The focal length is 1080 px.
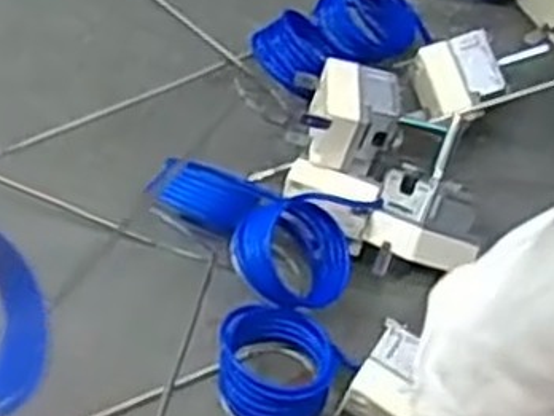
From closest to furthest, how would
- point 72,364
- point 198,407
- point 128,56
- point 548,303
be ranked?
point 548,303
point 198,407
point 72,364
point 128,56

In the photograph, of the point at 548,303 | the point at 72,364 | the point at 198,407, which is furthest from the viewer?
the point at 72,364

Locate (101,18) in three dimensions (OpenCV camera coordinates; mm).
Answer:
(-84, -91, 517)

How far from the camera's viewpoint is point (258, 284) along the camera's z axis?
40.0 centimetres

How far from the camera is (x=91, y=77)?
0.504 metres

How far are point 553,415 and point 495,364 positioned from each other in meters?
0.017

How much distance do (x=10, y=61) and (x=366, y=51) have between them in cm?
17.0

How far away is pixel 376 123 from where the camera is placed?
0.420 meters

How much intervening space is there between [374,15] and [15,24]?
175 mm

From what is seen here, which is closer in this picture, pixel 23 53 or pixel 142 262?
pixel 142 262

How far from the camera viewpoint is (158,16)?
51.4 cm

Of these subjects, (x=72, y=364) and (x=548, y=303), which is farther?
(x=72, y=364)

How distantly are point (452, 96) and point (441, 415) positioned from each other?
200mm

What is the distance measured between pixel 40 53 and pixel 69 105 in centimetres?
3.2

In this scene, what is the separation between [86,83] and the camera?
0.503m

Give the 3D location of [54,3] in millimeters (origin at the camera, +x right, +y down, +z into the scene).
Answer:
(-107, -99, 523)

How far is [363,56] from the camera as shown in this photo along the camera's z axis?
467 millimetres

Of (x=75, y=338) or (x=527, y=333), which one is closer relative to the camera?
(x=527, y=333)

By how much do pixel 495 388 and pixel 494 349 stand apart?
0.035 ft

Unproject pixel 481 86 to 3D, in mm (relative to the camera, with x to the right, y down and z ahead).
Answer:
(84, -50, 441)

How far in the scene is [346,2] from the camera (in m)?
0.468

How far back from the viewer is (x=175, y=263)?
0.461m

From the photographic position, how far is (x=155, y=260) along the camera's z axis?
18.20 inches
